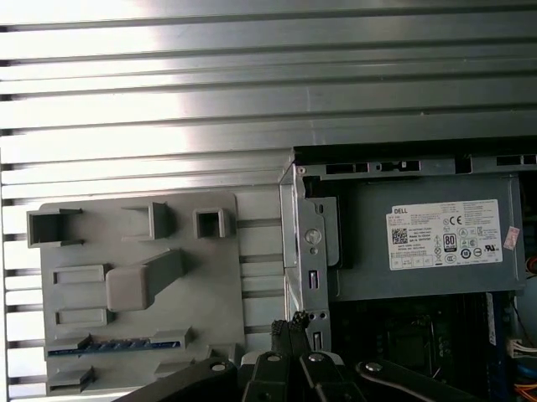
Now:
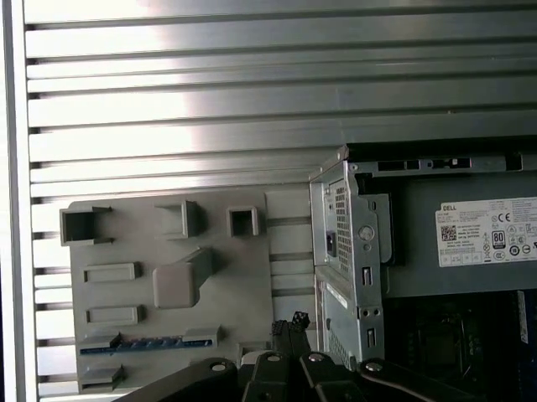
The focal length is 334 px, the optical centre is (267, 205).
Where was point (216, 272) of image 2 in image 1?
[186, 274]
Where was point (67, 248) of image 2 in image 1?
[38, 250]
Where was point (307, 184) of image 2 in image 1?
[278, 186]
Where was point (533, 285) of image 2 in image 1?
[486, 288]
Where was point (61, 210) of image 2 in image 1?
[28, 212]
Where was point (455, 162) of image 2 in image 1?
[404, 165]
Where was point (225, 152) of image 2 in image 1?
[196, 153]
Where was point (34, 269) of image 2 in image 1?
[5, 270]
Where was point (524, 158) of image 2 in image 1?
[474, 161]
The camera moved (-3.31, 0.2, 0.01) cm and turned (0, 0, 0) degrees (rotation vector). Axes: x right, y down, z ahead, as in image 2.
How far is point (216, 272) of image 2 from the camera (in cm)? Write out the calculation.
In image 1: (186, 274)
Lens distortion: small
With the camera's turn undone = (186, 274) rotated by (0, 0, 0) degrees = (186, 274)
Parallax in x = 186 - 216 = -30 px
Pixels from centre = 186 - 267 = -81 px
Depth = (focal length * move right - pixels from centre * move ahead) / parallax = (334 * (-3.31) - (-81) * 0.01) / (-30) = (-1105.54 - (-0.81)) / (-30) = -1104.73 / (-30) = 36.8 cm
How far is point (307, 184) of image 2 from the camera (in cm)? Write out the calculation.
In image 1: (278, 186)
Lens distortion: small
With the camera's turn undone = (278, 186) rotated by (0, 0, 0) degrees = (278, 186)
Parallax in x = 278 - 307 = -29 px
Pixels from centre = 278 - 267 = 11 px
Depth = (focal length * move right - pixels from centre * move ahead) / parallax = (334 * (-3.31) - 11 * 0.01) / (-29) = (-1105.54 - 0.11) / (-29) = -1105.65 / (-29) = 38.1 cm
